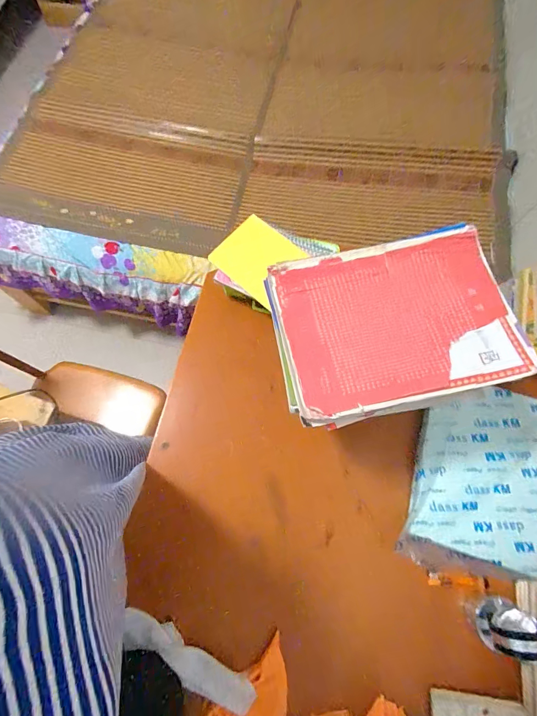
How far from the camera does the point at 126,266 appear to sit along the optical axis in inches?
41.04

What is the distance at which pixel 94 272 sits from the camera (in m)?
1.055

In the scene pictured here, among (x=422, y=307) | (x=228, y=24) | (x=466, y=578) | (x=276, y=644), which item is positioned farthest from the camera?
(x=228, y=24)

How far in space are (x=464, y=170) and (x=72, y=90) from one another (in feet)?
4.483

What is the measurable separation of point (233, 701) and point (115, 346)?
1.263m

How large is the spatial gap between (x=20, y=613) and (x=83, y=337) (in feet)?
4.714

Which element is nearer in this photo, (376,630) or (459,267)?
(459,267)

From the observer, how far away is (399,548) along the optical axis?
1.892ft

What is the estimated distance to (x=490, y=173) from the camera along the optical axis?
45.87 inches

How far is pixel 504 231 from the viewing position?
3.929ft

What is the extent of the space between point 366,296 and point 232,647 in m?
0.557

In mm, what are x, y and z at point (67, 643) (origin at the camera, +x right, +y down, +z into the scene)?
(-125, 176, 204)

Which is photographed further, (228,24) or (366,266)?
(228,24)

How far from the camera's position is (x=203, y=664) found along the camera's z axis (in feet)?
1.676

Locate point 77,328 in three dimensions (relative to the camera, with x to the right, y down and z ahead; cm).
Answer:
(-83.3, -13.2, 142.8)

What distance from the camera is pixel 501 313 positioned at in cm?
46.2

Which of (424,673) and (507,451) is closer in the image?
(424,673)

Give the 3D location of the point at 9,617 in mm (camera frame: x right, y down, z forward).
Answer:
(-146, 145, 183)

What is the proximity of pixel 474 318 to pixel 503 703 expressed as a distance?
550 millimetres

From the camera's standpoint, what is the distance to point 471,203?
3.944ft

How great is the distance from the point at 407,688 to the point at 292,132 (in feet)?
4.927

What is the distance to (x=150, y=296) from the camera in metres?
1.087

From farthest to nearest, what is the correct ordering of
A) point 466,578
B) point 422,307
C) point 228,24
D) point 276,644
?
point 228,24, point 466,578, point 276,644, point 422,307
